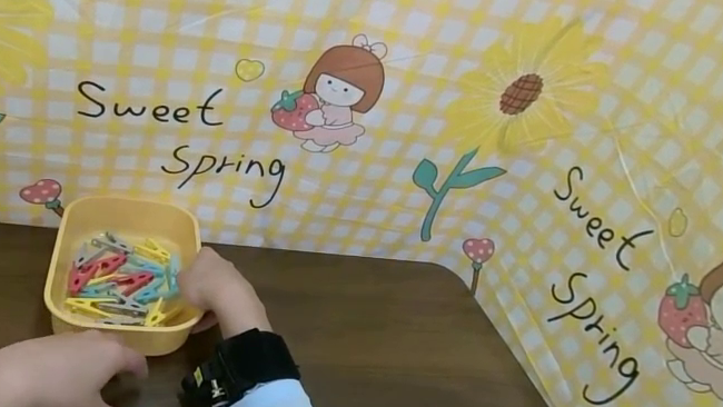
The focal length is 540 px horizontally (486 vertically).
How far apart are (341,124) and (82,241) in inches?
14.23

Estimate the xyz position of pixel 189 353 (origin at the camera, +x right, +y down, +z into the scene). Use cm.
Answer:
(-18.6, 18.2, 56.1)

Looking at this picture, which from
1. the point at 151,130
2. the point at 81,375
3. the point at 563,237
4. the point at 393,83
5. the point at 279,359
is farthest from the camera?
the point at 563,237

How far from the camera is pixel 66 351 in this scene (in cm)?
34.6

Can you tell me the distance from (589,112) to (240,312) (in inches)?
19.59

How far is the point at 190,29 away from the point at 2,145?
248mm

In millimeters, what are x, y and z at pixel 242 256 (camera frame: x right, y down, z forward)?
(-175, 86, 780)

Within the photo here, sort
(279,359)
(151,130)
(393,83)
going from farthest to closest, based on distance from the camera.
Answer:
1. (393,83)
2. (151,130)
3. (279,359)

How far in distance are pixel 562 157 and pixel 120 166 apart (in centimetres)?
55.0

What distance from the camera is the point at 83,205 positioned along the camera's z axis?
2.044 ft

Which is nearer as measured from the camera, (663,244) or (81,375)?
(81,375)

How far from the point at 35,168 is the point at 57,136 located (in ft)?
0.226

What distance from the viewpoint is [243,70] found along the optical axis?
1.869 ft

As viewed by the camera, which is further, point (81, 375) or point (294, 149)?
point (294, 149)

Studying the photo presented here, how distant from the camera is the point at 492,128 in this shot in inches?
28.96

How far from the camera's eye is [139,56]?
20.09 inches

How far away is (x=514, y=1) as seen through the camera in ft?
2.010

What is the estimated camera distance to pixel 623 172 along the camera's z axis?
0.663 meters

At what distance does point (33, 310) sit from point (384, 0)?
1.692 feet

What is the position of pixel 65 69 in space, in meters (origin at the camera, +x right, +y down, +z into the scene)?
(-0.284, -0.146, 0.486)

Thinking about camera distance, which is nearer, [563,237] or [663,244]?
[663,244]

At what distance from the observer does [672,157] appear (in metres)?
0.609

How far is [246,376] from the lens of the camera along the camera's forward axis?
0.438m
